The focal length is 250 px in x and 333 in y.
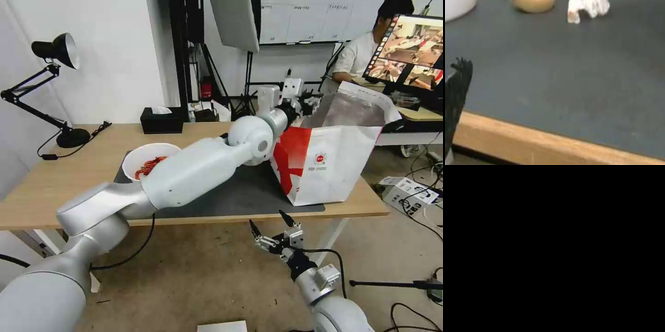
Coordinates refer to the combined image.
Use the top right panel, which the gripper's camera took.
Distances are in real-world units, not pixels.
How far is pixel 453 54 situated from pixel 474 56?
0.101ft

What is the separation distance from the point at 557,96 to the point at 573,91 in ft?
0.066

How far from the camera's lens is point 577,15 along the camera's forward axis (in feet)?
1.333

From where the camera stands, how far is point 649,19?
0.420 meters

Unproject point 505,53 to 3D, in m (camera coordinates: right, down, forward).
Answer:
(-0.067, -0.030, 0.339)

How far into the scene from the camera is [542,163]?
8.78 inches

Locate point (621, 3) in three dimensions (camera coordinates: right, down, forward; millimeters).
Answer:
(130, -117, 483)

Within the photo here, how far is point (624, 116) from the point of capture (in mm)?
245

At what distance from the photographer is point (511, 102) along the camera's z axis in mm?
264

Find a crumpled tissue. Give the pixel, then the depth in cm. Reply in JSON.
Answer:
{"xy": [588, 0], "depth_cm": 42.3}

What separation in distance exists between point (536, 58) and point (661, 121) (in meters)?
0.165

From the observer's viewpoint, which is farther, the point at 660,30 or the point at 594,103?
the point at 660,30

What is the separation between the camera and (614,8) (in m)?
0.467

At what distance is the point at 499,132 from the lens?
0.230m

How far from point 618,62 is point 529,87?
119 mm

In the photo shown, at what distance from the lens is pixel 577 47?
35.1 centimetres

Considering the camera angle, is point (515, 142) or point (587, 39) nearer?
point (515, 142)
